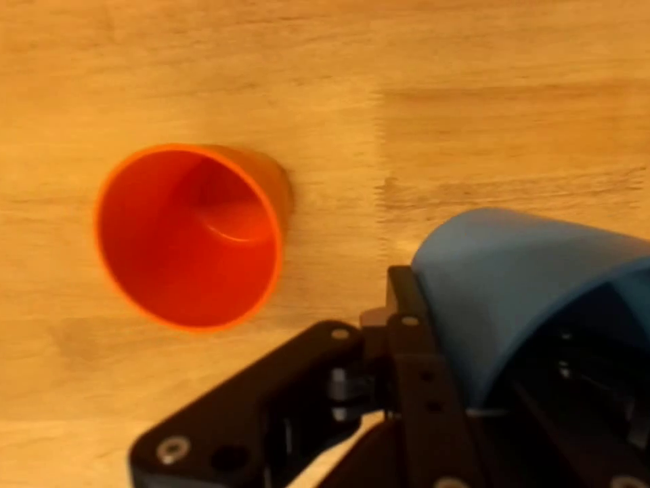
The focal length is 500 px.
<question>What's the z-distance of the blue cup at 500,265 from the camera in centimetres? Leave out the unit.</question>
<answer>12.5</answer>
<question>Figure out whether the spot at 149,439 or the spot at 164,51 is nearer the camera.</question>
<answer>spot at 149,439</answer>
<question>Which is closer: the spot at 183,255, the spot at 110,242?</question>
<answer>spot at 110,242</answer>
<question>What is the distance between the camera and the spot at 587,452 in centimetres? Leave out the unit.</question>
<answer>7.4</answer>
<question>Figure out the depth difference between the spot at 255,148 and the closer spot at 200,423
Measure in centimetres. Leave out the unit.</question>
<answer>18.2</answer>
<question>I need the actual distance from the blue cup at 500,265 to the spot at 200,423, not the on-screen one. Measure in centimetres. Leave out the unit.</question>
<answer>8.0</answer>
